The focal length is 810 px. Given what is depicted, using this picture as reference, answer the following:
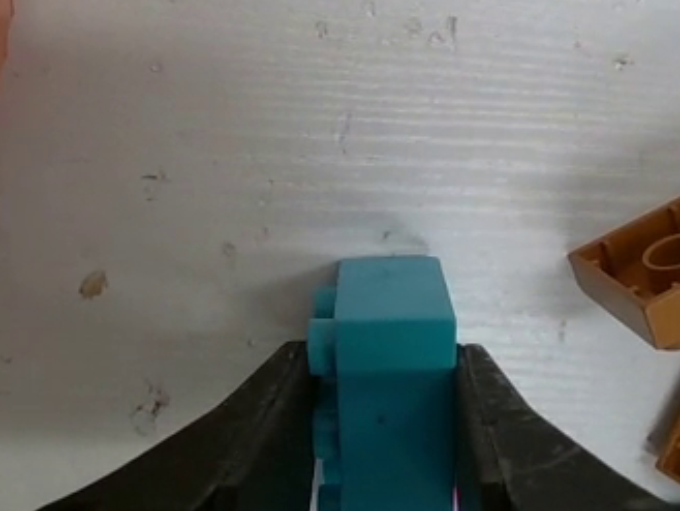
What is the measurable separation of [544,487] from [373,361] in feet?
0.168

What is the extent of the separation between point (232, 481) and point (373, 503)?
55 mm

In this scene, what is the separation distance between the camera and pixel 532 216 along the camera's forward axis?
158 mm

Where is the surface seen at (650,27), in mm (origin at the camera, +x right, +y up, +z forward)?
(59, 43, 150)

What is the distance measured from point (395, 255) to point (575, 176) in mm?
39

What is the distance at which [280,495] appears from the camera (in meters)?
0.102

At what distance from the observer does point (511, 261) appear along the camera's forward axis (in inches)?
6.29

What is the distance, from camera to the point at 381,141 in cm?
14.9

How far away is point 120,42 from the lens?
0.138 meters

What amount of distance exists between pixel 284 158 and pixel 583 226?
61 mm

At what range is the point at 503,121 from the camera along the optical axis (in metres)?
0.151

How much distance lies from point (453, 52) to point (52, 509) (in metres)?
0.103

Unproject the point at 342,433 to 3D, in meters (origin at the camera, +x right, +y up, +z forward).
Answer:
(0.000, -0.029, 0.130)

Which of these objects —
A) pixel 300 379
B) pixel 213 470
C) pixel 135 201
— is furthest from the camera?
pixel 135 201

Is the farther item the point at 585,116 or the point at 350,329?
the point at 585,116

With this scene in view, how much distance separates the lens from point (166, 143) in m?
0.144

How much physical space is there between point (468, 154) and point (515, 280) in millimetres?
28

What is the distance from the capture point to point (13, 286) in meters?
0.147

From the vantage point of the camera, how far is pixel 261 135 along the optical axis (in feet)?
0.478

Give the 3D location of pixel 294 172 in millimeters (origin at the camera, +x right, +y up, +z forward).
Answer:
(-8, 15, 148)

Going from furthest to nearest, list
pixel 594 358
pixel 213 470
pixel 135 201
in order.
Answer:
pixel 594 358, pixel 135 201, pixel 213 470

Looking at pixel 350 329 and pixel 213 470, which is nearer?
pixel 213 470

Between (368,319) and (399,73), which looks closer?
(368,319)
